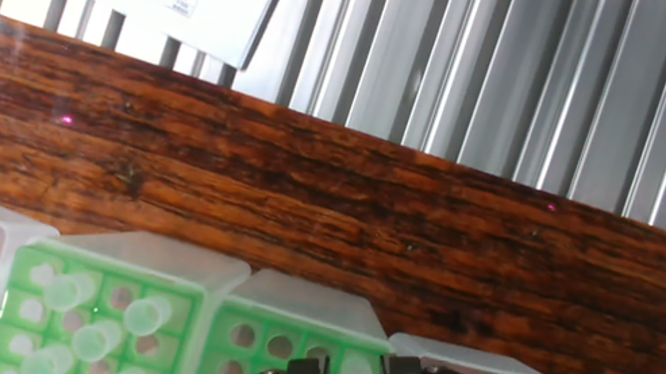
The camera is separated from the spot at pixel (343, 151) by 40.4 cm.
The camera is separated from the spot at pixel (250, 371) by 27.2 cm.
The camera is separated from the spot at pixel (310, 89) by 40.6 cm.
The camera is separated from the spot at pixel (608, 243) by 39.8 cm.
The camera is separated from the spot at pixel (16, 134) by 41.1 cm.
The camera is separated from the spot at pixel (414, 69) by 40.5 cm.
